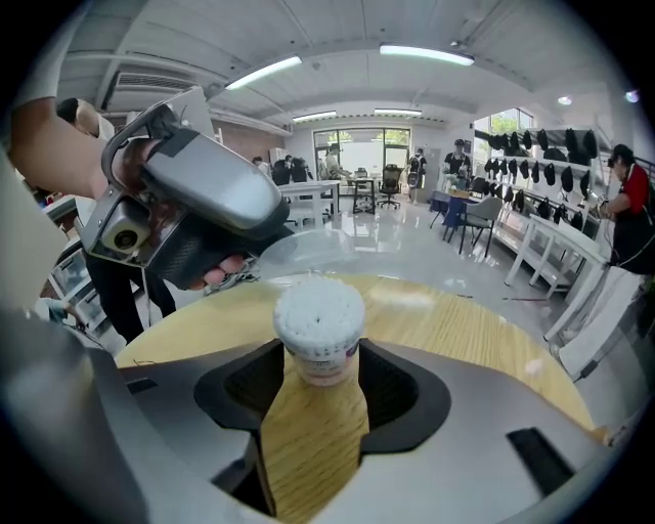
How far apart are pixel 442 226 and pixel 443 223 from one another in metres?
0.791

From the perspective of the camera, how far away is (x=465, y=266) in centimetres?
139.5

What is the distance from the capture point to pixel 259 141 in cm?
365.3

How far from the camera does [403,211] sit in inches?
135.49

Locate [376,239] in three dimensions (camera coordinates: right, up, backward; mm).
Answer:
(744, 340, -2125)

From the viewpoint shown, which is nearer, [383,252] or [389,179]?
[383,252]

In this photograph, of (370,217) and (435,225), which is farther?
(370,217)

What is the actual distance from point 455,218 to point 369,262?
141.2 centimetres

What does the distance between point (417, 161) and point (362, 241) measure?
3.844 m

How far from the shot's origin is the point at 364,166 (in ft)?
14.730

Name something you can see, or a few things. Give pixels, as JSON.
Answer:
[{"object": "small cotton swab container", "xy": [319, 329]}, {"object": "lid", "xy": [337, 252]}]

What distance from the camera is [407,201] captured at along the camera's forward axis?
440.2 centimetres

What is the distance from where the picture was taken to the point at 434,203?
2171 mm

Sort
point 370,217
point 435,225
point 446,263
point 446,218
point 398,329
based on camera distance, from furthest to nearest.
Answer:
1. point 370,217
2. point 435,225
3. point 446,218
4. point 446,263
5. point 398,329

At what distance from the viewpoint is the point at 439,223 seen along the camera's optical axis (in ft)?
8.536

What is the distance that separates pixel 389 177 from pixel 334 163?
1818 millimetres

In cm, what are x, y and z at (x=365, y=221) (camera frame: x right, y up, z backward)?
(81.1, 81.4, -286.8)

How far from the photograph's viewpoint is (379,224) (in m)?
2.681
